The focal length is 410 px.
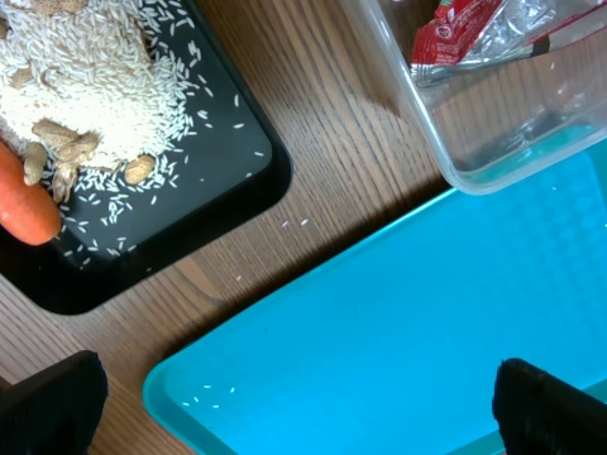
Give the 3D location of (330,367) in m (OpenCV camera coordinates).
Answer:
(0.024, 0.123, 0.360)

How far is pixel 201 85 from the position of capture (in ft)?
0.806

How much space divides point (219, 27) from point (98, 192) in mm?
131

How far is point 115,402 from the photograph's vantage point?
35.6 cm

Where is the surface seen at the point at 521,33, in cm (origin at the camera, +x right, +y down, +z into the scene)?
(11.8, -10.5, 22.0)

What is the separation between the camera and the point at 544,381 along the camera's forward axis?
0.079m

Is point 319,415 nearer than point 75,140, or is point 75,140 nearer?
point 75,140

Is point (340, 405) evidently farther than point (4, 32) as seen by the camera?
Yes

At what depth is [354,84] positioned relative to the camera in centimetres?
25.9

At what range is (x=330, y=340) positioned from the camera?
0.347m

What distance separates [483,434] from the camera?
425mm

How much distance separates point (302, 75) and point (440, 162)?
11.4cm

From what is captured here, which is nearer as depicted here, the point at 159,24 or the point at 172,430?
the point at 159,24

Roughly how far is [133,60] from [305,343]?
24.4 centimetres

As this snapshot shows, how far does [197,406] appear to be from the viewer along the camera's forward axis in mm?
363

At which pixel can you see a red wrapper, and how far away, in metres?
[450, 30], 0.207 metres

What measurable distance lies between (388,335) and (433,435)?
0.151 metres

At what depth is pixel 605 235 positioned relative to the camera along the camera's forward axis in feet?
1.082

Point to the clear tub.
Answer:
[527, 139]

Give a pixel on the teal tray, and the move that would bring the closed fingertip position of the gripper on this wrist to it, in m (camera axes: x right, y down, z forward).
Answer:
(439, 315), offset (0.117, 0.041, 0.253)

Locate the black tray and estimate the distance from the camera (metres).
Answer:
(175, 228), 0.285 metres
